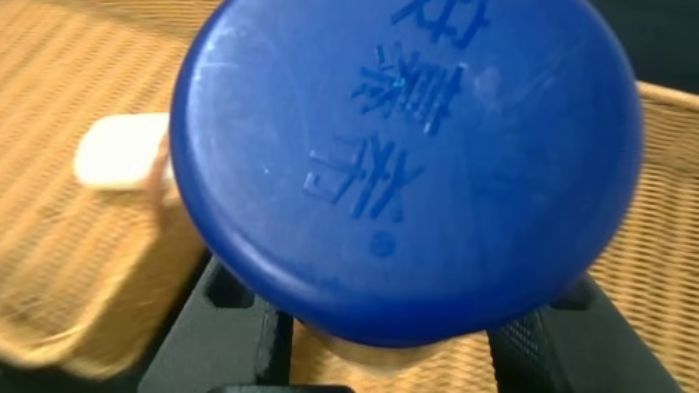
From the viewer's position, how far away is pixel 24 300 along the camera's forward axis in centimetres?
31.6

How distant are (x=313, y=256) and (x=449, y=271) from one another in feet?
0.06

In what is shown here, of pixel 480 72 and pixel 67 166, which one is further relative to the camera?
pixel 67 166

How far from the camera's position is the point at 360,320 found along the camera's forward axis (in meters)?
0.06

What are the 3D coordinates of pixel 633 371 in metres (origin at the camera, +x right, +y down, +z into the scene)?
(0.052, 0.032, 0.082)

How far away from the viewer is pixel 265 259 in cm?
6.3

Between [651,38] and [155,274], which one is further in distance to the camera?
[651,38]

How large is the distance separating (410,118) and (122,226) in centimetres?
32.8

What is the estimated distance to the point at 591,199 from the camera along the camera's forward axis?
64 mm

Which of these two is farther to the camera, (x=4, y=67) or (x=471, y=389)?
(x=4, y=67)

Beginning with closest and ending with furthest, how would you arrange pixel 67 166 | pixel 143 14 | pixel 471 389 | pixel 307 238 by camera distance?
pixel 307 238 → pixel 471 389 → pixel 67 166 → pixel 143 14

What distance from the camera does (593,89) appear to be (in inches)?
2.69

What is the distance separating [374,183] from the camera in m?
0.07

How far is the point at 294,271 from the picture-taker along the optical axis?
0.205 feet

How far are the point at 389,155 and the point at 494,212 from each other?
0.055 feet

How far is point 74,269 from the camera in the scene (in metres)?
0.33

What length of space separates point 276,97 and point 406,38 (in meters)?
0.02

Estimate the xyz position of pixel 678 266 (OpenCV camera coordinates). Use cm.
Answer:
(22.1, 4.7, 29.9)

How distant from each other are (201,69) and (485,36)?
1.81 inches

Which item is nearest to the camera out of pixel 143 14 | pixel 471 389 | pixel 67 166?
pixel 471 389

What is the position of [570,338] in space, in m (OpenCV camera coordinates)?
(0.043, 0.028, 0.087)

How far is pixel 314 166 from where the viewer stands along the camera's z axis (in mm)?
66

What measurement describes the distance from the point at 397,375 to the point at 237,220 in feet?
0.81
